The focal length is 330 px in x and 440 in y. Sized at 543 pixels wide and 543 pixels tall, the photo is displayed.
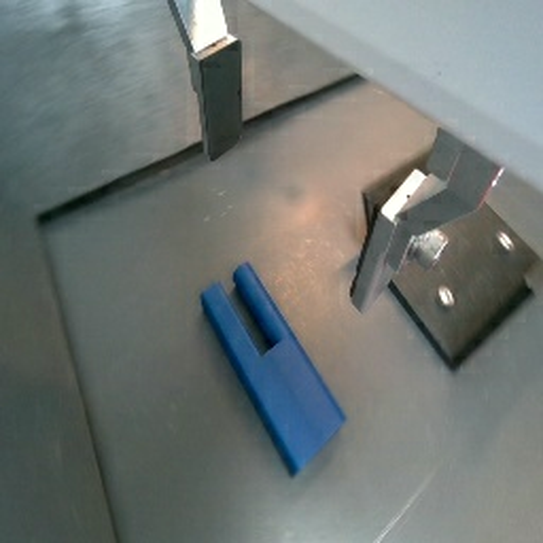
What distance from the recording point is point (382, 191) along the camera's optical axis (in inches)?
9.48

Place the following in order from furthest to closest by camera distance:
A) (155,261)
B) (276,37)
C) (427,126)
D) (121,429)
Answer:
(427,126) > (276,37) > (155,261) > (121,429)

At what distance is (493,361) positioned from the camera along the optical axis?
22.6 centimetres

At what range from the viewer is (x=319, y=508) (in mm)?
178

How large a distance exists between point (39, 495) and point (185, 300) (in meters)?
0.11

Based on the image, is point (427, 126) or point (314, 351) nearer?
point (314, 351)

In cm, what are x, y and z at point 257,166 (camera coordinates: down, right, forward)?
(-7.1, -0.7, 29.2)

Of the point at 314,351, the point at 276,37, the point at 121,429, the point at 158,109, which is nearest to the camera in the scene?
the point at 121,429

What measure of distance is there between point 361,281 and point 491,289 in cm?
17.7

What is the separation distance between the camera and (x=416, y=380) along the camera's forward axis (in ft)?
0.71

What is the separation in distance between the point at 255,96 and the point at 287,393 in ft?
0.69

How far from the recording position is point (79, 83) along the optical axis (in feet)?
0.80

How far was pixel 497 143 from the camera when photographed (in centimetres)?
6.0

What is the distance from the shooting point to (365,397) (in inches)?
8.17

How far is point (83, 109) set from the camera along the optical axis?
0.24 meters

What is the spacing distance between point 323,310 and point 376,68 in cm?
17.2

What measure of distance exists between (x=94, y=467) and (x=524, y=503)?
237 mm

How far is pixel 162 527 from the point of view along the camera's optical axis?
0.17 metres

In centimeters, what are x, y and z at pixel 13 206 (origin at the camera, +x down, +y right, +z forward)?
(-3.5, -17.3, 22.6)

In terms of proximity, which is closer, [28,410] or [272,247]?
[28,410]

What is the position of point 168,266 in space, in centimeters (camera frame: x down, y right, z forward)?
(-0.4, -6.9, 23.9)

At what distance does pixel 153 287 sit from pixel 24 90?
5.37 inches

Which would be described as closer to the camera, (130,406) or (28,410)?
(28,410)
